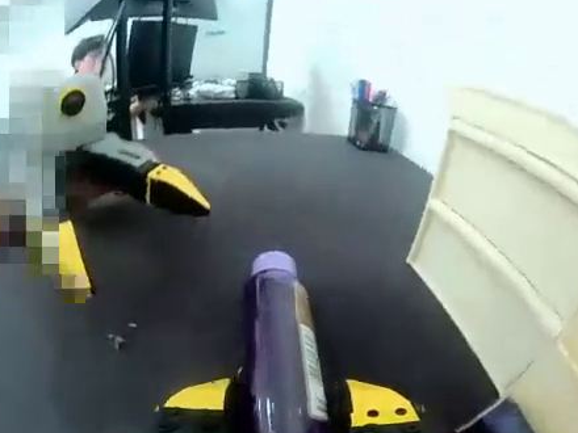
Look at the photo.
Camera-to-pixel column 469, row 343 range? (in inches) A rough figure will do. 5 in.
Tell me the distance from the viewpoint to pixel column 95, row 415. (in inches) A rough figure will do. 3 in.
What's the depth of pixel column 202, row 109 in this frame? (in inches) A rough figure will do. 43 in.
What's the camera's distance to pixel column 105, row 202? (in inches) A rough figure will do. 10 in.
I wonder if pixel column 373, row 400 is further away from the camera than pixel column 323, row 105. Yes or no? No.
how far away is pixel column 451, row 231 from the camera in this shot
(in inches) A rough figure will do. 6 in.
Distance, pixel column 469, row 343 to pixel column 451, row 231? (in inches) A rough figure will do. 3 in.
